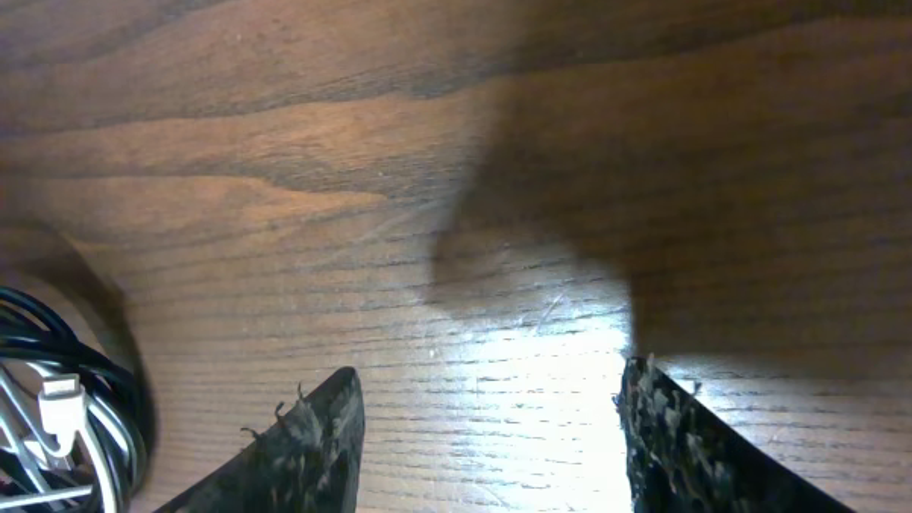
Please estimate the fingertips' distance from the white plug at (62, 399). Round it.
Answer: 5 in, roughly.
